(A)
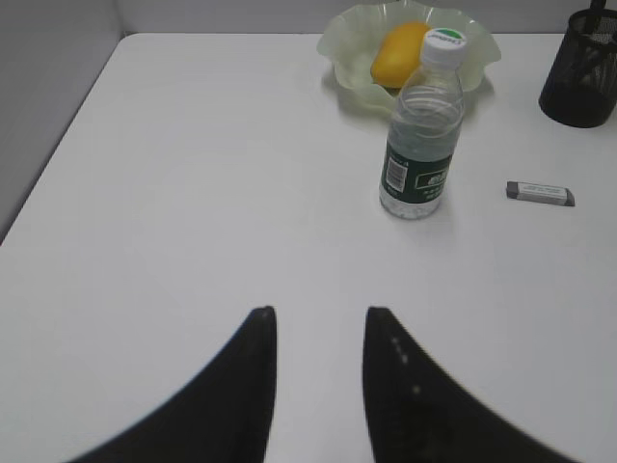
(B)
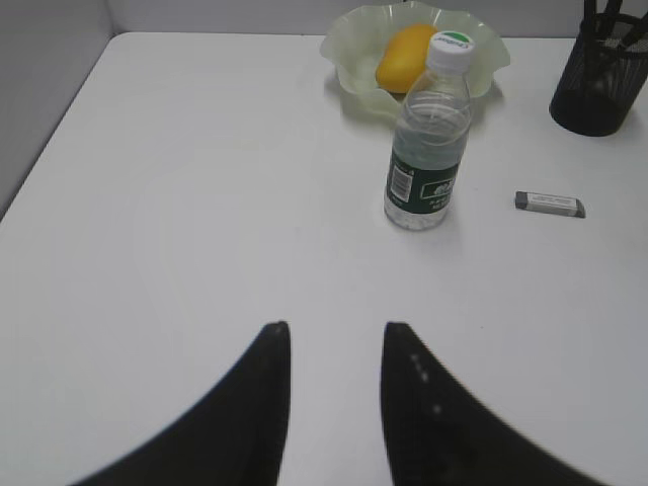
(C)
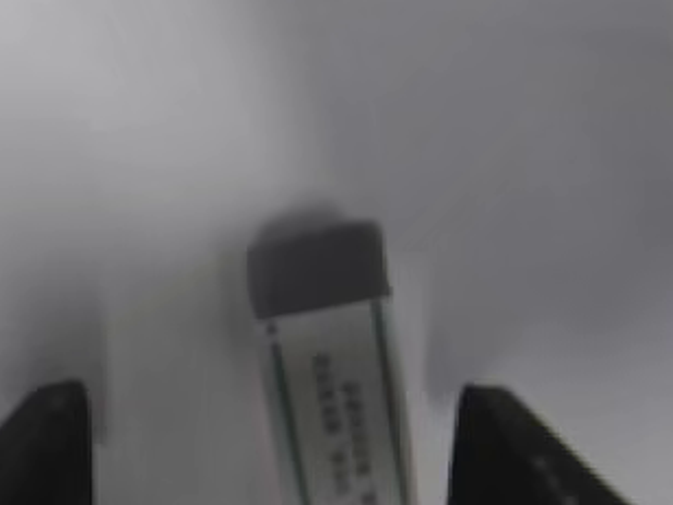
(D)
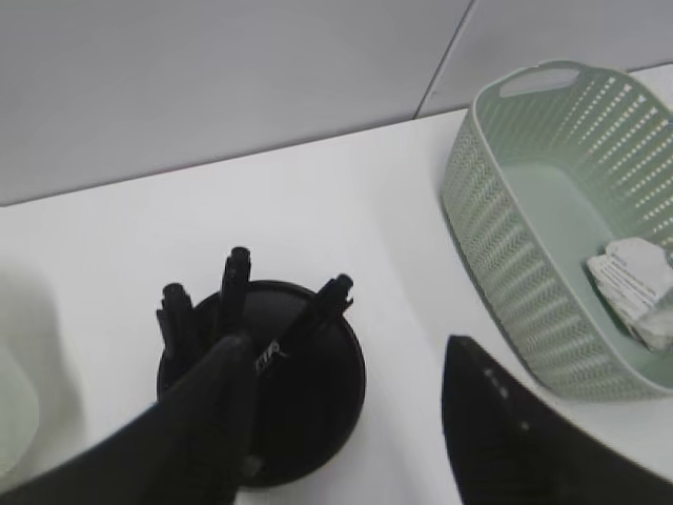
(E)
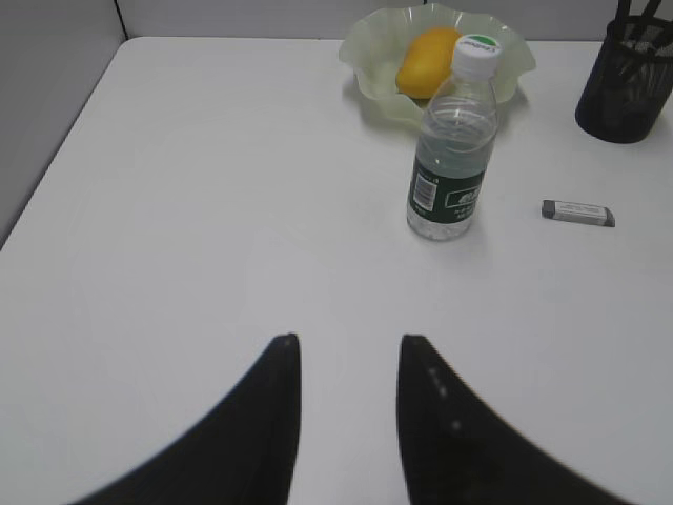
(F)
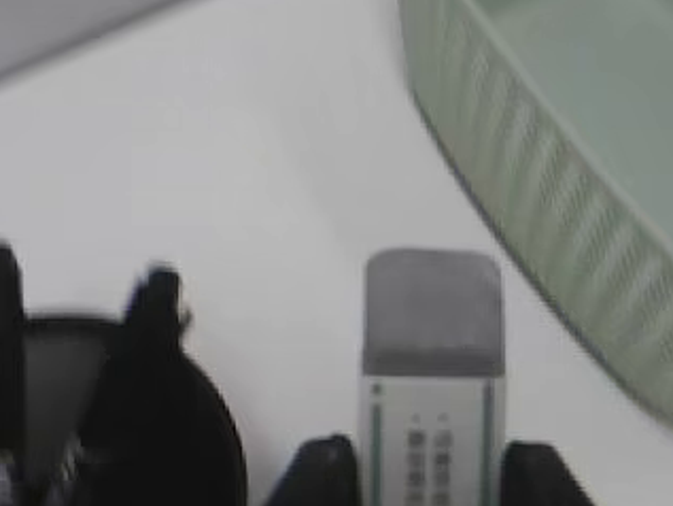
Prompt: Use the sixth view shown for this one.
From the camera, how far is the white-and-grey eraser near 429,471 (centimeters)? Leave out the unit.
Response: 11

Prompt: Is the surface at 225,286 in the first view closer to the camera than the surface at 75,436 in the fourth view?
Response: no

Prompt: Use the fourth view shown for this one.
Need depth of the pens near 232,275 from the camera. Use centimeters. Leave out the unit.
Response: 21

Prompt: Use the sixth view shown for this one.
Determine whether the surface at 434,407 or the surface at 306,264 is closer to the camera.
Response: surface at 434,407

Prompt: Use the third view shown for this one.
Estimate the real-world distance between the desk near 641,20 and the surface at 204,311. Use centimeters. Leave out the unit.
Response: 6

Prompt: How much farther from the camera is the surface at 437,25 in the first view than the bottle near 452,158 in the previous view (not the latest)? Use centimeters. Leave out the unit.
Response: 22

